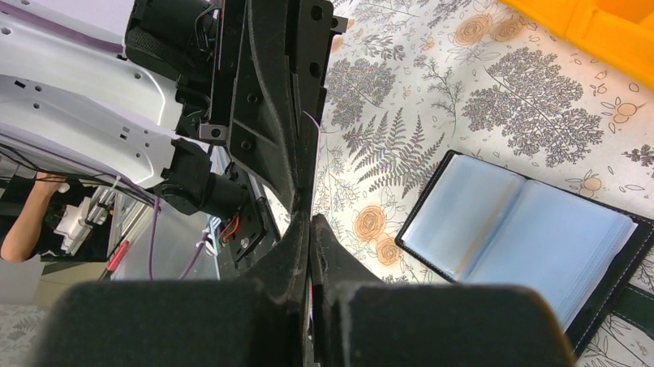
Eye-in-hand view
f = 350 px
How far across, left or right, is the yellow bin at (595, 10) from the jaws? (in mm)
192 millimeters to the right
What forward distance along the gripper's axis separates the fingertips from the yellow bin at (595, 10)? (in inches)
About 6.2 inches
